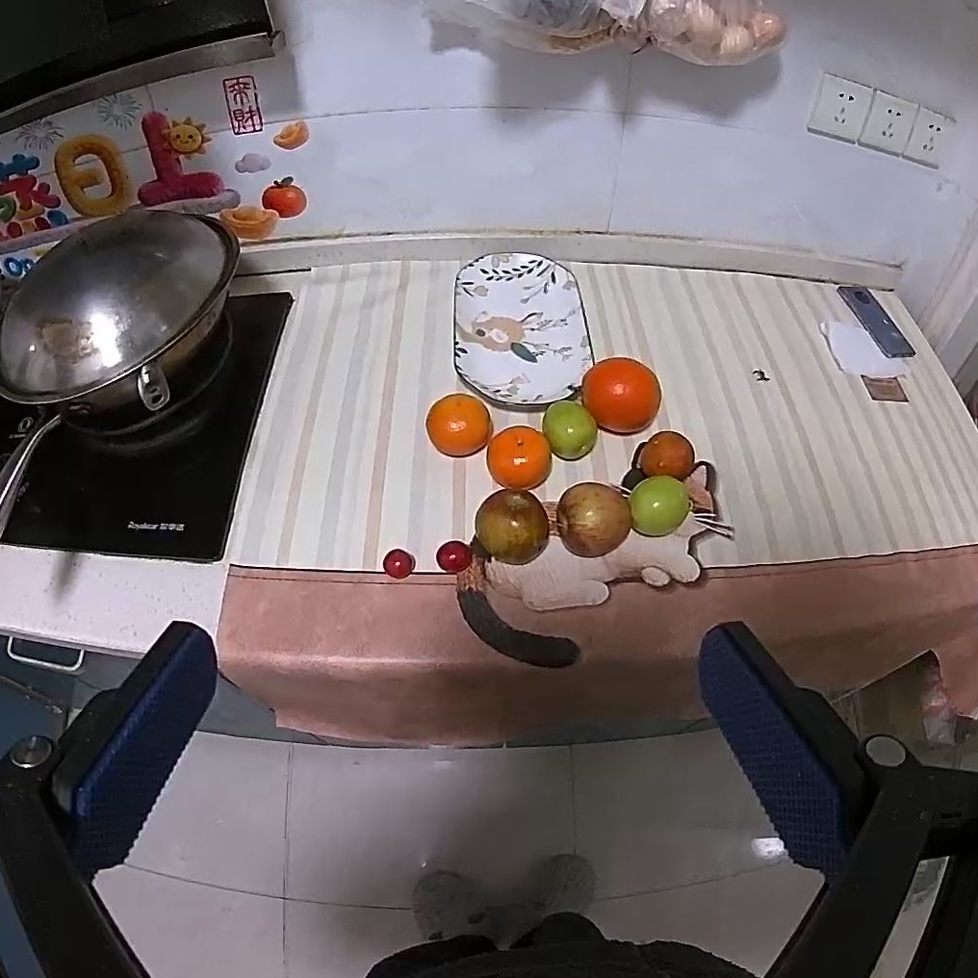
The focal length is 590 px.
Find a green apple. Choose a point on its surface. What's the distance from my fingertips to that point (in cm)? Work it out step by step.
Where the fingertips would meet: at (454, 608), depth ≈ 13.1 cm
Green apple: at (571, 431), depth ≈ 57.4 cm
Ahead = object depth − fingertip depth = 57.4 − 13.1 = 44.3 cm
Right of the fingertips ≈ 11.4 cm
Down from the fingertips ≈ -5.7 cm
Total distance = √(ahead² + right² + down²) = √(44.3² + 11.4² + (-5.7)²) = 46.1 cm
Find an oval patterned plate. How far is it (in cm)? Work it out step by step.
Position in the image: (523, 336)
Edge pixels: (455, 331), (586, 328)
Size in pixels = √((586 − 455)² + (331 − 328)²) = 131 px
Physical size ≈ 16.0 cm
Distance = focal length × physical size / size in pixels = 590 × 16.0 / 131 = 72.1 cm
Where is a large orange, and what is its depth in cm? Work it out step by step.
Position in the image: (619, 393)
Edge pixels: (598, 362), (646, 425)
Size in pixels = √((646 − 598)² + (425 − 362)²) = 79 px
Physical size ≈ 8.3 cm
Distance = focal length × physical size / size in pixels = 590 × 8.3 / 79 = 62.0 cm
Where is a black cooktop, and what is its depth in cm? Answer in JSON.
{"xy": [164, 501], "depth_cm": 57.5}
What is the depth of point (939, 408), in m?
0.639
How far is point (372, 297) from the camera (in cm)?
76.3
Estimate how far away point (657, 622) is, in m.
0.495
